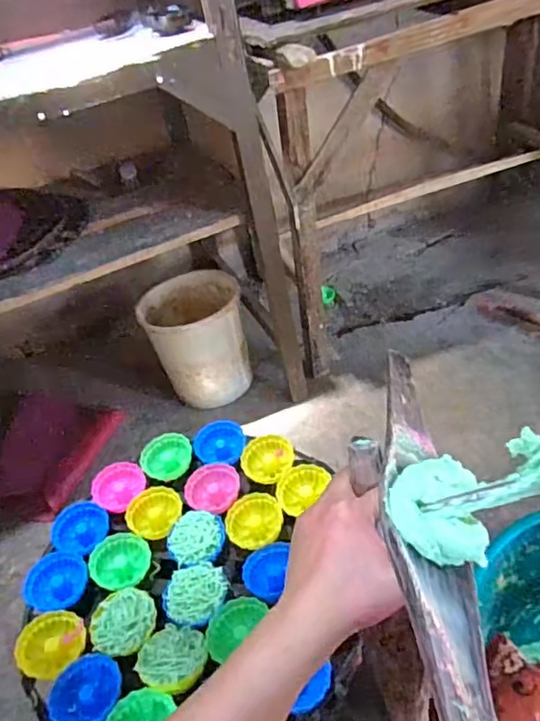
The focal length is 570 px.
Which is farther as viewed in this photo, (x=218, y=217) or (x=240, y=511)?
(x=218, y=217)

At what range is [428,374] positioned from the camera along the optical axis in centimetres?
130.0

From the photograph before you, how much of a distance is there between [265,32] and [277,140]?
17.5 cm

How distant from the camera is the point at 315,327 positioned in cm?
124.2

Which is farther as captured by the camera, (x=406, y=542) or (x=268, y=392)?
(x=268, y=392)

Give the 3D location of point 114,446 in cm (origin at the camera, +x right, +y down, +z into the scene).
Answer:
(-35.9, 20.0, 130.8)

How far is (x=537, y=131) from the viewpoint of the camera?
1680 mm

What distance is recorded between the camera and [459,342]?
1.326 m

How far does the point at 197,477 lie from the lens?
654 millimetres

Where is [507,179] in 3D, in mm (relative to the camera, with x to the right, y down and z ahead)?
(723, -550, 1723)

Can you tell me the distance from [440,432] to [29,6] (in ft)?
4.162

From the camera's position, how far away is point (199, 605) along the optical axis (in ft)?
1.751

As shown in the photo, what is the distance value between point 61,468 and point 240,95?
864 millimetres

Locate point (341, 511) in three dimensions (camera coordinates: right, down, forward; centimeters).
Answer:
(4.5, 9.5, 35.6)

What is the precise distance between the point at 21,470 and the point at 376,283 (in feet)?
3.496

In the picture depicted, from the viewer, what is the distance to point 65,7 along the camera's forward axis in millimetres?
1226

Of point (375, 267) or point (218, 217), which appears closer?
point (218, 217)

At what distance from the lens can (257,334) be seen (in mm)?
1362

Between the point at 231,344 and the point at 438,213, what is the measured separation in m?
0.909

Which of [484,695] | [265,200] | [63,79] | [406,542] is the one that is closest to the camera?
[484,695]

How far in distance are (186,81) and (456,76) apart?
1.080 m

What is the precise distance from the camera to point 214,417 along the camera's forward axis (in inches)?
51.17

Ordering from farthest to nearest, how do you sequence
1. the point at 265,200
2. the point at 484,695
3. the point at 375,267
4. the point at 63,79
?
the point at 375,267, the point at 265,200, the point at 63,79, the point at 484,695
